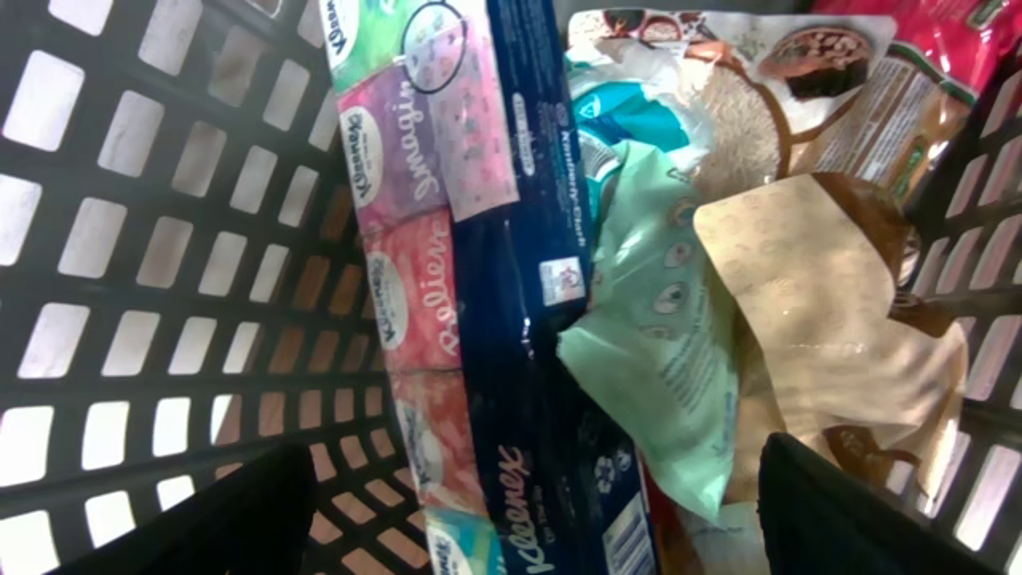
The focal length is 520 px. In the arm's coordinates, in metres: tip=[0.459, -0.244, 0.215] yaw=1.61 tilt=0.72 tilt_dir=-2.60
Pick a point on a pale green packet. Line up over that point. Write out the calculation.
Pale green packet: pixel (644, 350)
Spot straight below the gripper: (599, 433)
Offset right in the image ~ 0.015 m
Offset up in the image ~ 0.024 m
Image right, in the arm's axes = (cos(yaw), sin(yaw)) = (cos(1.61), sin(1.61)) = (-0.039, 0.999)
Image up, in the arm's axes = (-sin(yaw), cos(yaw)) = (-0.999, -0.039)
Move = offset right * image right + offset up * image up = 0.015 * (-0.039, 0.999) + 0.024 * (-0.999, -0.039) = (-0.025, 0.014) m
Goal = tip + move = (0.459, -0.244) + (-0.025, 0.014) = (0.434, -0.230) m
Length of the move = sqrt((-0.025)**2 + 0.014**2) = 0.029 m
Already lined up (within 0.02 m)? 0.029 >= 0.02, so no
